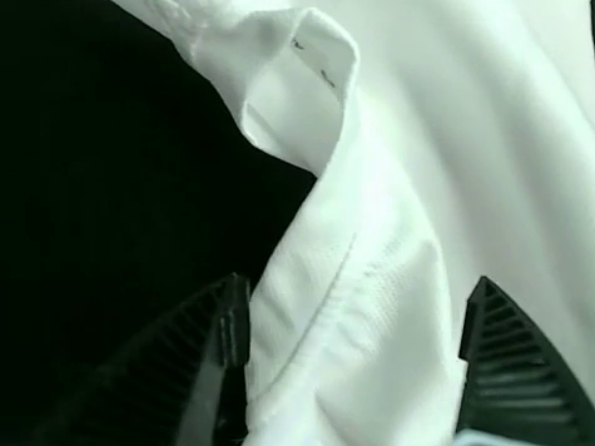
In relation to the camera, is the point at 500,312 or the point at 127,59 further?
the point at 127,59

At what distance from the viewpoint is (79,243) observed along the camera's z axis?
0.19 metres

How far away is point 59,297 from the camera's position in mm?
192

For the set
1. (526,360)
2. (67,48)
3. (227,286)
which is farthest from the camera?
(67,48)

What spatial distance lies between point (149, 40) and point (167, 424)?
0.444ft

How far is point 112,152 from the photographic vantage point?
0.19m

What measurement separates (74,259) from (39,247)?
13 mm

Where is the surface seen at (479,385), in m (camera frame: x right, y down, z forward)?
(0.028, 0.025, 0.091)

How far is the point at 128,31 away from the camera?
0.18 meters

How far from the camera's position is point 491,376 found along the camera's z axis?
0.09 m

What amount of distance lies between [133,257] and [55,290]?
29mm

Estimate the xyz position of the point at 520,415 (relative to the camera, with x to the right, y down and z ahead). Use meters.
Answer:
(0.032, 0.028, 0.085)

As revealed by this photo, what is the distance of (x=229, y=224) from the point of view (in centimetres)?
19.0

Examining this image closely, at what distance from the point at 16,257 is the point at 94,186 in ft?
0.12

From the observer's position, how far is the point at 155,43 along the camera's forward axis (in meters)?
0.18

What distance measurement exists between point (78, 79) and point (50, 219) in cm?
4.8

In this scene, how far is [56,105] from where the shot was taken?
184 millimetres

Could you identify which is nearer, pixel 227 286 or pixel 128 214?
pixel 227 286

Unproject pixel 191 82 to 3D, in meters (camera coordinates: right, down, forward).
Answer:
(-0.035, -0.047, 0.185)

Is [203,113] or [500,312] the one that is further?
[203,113]

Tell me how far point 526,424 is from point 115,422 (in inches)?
2.31

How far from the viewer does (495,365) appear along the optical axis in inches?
3.77

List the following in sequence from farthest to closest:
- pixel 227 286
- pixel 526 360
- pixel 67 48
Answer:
pixel 67 48, pixel 227 286, pixel 526 360
